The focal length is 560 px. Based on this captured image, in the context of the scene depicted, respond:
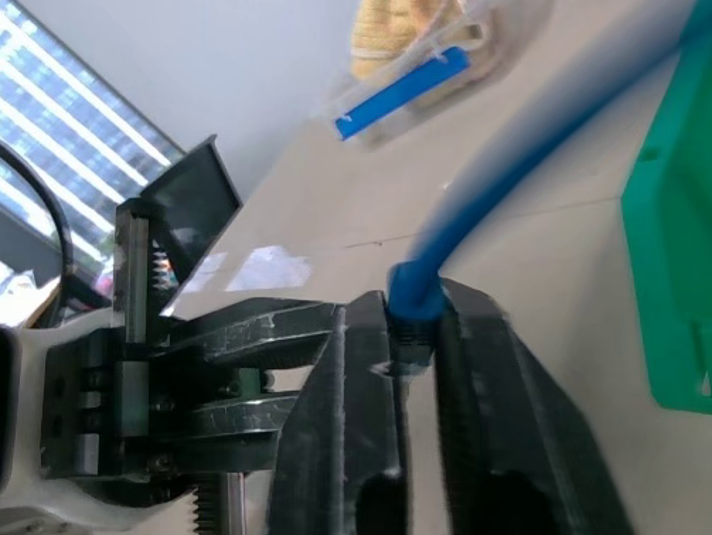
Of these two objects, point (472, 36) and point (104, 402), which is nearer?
point (104, 402)

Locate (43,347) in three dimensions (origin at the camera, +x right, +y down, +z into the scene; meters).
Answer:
(-0.087, 0.022, 0.155)

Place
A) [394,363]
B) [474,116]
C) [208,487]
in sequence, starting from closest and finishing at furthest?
1. [394,363]
2. [208,487]
3. [474,116]

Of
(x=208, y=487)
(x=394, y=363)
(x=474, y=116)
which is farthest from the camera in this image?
(x=474, y=116)

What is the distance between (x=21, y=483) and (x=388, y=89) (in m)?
0.45

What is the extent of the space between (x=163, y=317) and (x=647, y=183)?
0.14 meters

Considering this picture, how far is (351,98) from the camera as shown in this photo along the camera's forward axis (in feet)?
1.74

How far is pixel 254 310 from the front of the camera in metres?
0.13

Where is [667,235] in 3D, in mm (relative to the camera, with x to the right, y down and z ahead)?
(87, -9, 155)

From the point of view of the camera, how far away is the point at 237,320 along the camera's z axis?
0.13 m

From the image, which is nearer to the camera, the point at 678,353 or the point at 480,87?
the point at 678,353

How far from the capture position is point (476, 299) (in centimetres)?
8.5

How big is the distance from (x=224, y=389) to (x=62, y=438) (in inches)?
1.73

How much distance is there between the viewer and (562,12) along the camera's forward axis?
1.515ft

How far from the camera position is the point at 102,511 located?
0.521ft

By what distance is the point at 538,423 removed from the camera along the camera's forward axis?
0.209 feet

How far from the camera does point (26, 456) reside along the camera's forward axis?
147 millimetres

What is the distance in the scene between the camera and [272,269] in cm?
53.6

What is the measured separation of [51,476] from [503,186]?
5.54 inches

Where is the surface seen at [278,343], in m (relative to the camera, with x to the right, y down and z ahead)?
(-0.017, 0.016, 0.123)

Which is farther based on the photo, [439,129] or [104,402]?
[439,129]

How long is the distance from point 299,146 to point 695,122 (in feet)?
2.00

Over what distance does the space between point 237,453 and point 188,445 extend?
15mm
